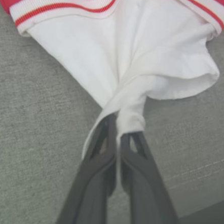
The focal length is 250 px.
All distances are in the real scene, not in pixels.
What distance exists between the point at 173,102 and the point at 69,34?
0.08 metres

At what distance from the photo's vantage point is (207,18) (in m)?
0.17

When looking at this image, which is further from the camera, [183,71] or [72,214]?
[183,71]

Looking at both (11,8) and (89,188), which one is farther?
(11,8)

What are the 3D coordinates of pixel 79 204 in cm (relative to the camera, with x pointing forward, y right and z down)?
(6.7, -0.8, 2.4)

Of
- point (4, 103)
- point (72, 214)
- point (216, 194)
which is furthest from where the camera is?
point (216, 194)

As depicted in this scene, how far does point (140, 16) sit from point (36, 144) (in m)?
0.10

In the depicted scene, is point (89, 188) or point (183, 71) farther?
point (183, 71)

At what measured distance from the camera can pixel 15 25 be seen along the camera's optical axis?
6.28 inches

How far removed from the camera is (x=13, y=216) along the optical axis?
141mm

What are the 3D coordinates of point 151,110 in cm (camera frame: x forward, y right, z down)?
(16.6, 2.7, -0.1)

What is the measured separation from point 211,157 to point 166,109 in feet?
0.16

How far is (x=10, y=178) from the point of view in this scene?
14.3cm

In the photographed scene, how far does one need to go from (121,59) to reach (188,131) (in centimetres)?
7.0

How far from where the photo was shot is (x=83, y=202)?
68 millimetres

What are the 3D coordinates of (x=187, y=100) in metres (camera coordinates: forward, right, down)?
(0.172, 0.054, -0.008)

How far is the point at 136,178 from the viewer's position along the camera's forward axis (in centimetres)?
7.3

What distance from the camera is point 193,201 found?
0.579 ft

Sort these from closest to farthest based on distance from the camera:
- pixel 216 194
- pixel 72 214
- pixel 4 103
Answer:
pixel 72 214 → pixel 4 103 → pixel 216 194

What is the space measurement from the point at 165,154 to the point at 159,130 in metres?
0.02

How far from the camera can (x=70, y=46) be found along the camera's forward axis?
15.1 cm

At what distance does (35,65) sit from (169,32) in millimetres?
88

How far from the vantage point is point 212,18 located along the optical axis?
6.64 inches
